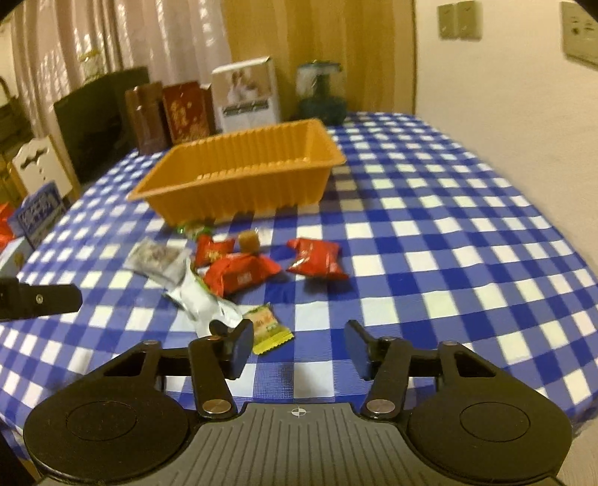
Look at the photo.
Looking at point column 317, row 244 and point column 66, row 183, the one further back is point column 66, row 183.
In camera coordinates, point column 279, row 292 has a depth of 10 inches.
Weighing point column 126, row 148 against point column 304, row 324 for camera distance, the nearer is point column 304, row 324.
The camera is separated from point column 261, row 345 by 8 inches.
